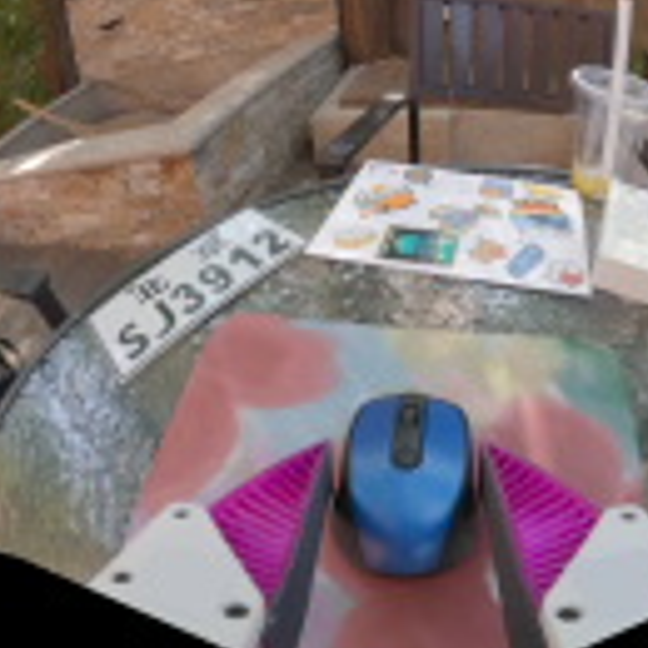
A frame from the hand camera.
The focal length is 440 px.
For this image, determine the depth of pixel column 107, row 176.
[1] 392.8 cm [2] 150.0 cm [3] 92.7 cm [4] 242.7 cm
2
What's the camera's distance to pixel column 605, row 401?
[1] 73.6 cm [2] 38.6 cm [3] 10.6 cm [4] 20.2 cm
4
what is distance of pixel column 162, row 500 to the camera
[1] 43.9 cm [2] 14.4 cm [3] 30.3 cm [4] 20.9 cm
4
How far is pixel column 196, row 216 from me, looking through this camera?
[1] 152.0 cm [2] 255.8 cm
1
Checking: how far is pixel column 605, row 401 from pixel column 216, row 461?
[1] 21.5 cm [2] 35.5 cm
1
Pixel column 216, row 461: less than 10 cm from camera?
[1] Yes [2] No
2
